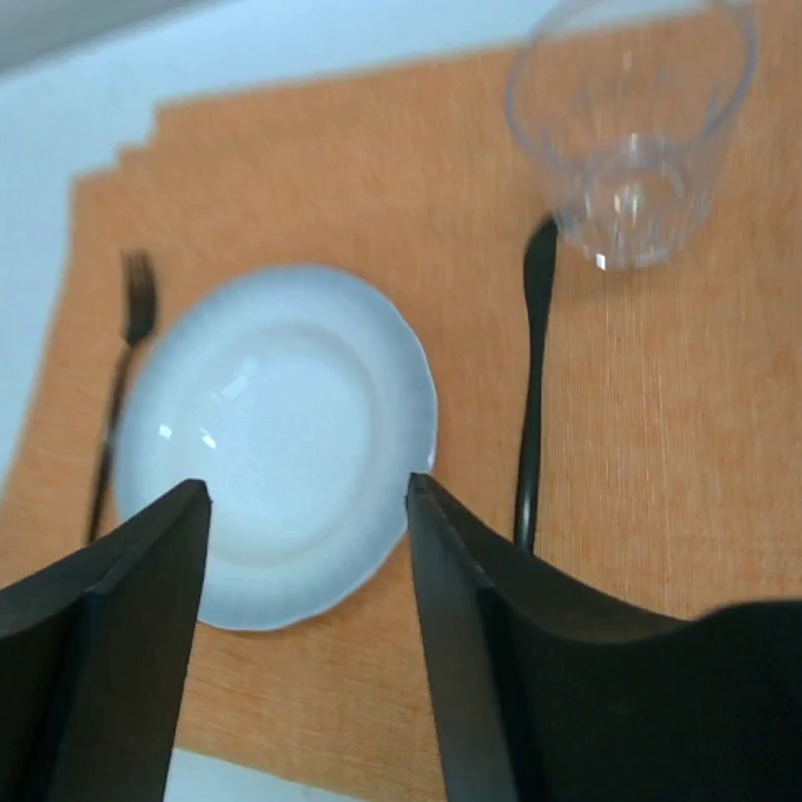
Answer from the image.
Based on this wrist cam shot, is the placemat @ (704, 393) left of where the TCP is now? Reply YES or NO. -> NO
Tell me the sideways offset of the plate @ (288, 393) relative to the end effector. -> left 1.7 cm
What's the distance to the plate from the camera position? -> 35.2 cm
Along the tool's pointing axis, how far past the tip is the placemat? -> 9.6 cm
